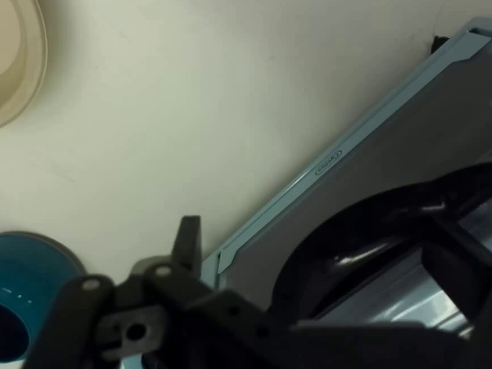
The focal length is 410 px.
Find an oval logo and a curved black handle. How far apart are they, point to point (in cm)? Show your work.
Oval logo: at (333, 157), depth ≈ 30.9 cm
Curved black handle: at (361, 241), depth ≈ 17.5 cm
Offset across the image ≈ 4.8 cm
Depth offset = 30.9 − 17.5 = 13.4 cm
Total distance = √(offset across the image² + depth offset²) = √(4.8² + 13.4²) = 14.2 cm
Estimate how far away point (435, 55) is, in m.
0.286
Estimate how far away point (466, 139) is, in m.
0.329
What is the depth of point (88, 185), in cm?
38.2
